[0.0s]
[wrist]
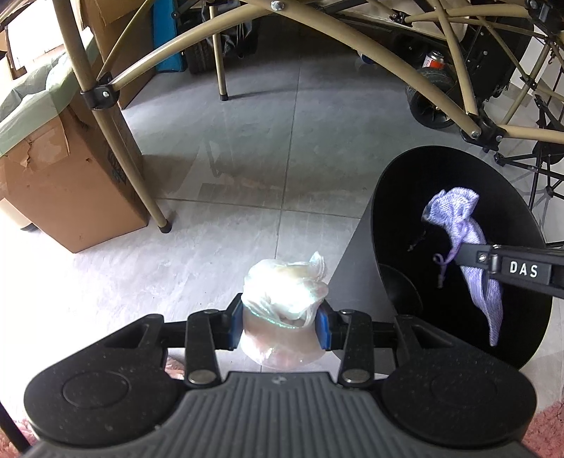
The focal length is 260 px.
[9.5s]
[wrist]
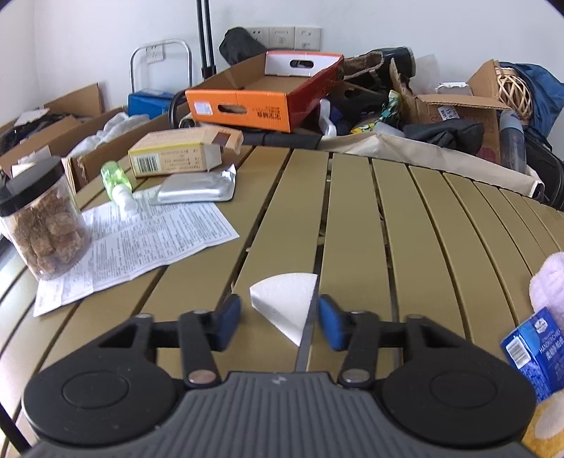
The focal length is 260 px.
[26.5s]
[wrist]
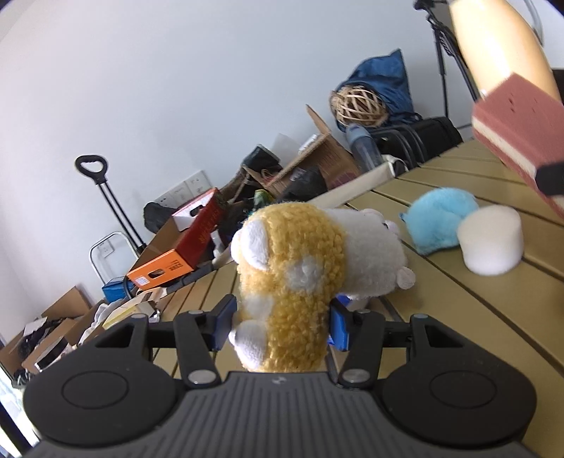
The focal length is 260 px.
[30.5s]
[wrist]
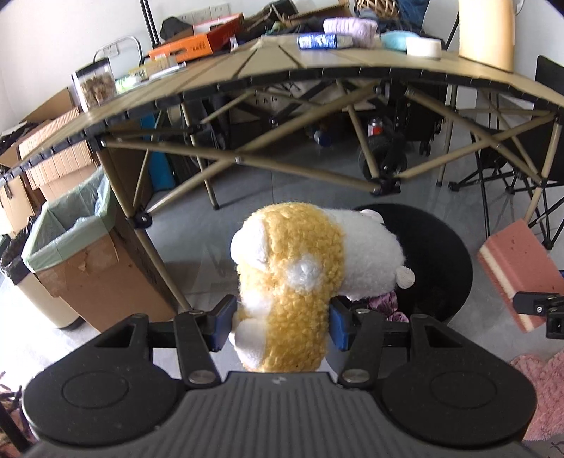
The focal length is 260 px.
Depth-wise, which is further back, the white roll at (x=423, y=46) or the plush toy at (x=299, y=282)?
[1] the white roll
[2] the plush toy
[1]
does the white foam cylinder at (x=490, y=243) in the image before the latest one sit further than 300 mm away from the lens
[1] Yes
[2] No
[2]
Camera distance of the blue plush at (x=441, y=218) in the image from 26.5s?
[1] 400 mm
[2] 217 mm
[2]
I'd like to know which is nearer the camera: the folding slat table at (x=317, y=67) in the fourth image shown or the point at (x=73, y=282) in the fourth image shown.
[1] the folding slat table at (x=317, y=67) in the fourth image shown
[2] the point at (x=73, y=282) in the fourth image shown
[1]
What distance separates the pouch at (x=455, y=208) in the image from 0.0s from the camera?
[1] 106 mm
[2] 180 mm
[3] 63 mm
[2]
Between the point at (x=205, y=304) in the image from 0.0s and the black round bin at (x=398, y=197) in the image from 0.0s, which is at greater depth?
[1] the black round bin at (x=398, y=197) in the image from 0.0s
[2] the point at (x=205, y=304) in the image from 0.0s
[2]
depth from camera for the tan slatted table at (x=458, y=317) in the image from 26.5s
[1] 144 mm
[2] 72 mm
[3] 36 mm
[1]
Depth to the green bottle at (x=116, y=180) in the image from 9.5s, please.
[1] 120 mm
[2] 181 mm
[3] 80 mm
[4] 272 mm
[4]
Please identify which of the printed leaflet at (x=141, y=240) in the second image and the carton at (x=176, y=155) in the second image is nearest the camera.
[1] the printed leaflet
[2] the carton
[1]
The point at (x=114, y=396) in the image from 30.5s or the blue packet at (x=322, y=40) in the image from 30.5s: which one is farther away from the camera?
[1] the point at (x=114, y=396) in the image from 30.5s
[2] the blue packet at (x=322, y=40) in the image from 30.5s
[2]
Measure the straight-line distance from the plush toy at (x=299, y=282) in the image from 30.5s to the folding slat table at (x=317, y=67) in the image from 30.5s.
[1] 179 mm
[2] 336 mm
[1]
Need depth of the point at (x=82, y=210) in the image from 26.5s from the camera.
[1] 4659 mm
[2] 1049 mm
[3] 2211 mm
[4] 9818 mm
[2]
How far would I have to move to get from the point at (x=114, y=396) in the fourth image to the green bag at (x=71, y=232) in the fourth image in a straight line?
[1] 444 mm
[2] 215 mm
[1]
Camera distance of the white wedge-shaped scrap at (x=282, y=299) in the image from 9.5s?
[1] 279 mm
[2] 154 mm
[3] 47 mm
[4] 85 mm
[2]
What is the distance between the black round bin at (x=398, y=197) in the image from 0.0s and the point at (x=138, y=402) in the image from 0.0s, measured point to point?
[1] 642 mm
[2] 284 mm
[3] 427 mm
[2]
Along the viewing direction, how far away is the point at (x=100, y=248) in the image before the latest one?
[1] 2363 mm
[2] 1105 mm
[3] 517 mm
[2]
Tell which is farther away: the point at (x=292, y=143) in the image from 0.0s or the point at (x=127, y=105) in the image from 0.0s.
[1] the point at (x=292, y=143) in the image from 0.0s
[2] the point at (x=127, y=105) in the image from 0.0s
[2]
